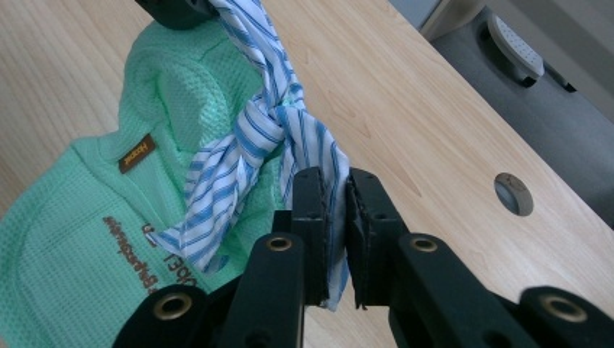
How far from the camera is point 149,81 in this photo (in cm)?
14.9

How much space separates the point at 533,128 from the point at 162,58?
153.2 cm

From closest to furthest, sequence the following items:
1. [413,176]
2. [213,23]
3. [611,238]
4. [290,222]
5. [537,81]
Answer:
1. [290,222]
2. [213,23]
3. [413,176]
4. [611,238]
5. [537,81]

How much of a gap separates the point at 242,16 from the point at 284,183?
6.8cm

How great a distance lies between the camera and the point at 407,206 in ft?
0.90

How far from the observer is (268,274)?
0.06m

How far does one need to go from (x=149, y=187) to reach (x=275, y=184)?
0.11 meters

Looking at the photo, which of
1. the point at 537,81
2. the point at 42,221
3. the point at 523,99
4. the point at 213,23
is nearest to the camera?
the point at 213,23

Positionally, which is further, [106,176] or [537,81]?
[537,81]

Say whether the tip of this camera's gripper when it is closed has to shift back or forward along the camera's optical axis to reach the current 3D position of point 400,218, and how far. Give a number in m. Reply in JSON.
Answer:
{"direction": "back", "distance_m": 0.038}

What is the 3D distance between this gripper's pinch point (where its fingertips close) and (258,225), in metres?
0.03

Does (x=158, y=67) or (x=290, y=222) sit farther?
(x=158, y=67)

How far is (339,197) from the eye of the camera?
9.2 cm

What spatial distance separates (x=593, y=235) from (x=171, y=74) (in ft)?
1.38

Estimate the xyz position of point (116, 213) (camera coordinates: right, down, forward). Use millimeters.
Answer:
(-115, 24, 191)

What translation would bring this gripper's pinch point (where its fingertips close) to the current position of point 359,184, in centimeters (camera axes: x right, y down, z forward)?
(0.6, -0.5, -2.4)

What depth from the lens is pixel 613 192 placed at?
1.25m

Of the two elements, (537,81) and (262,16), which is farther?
(537,81)

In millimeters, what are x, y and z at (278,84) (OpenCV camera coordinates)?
(-11, -35, 124)

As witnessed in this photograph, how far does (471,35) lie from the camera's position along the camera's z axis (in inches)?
58.11

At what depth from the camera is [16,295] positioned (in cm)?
16.5

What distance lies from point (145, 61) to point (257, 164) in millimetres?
84

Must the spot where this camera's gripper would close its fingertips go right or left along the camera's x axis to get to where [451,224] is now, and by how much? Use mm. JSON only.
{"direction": "right", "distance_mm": 120}

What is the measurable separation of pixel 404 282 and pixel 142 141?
16.0 cm

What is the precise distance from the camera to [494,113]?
37.1 centimetres

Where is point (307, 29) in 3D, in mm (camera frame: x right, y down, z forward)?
(2, -156, 336)

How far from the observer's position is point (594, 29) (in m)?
0.92
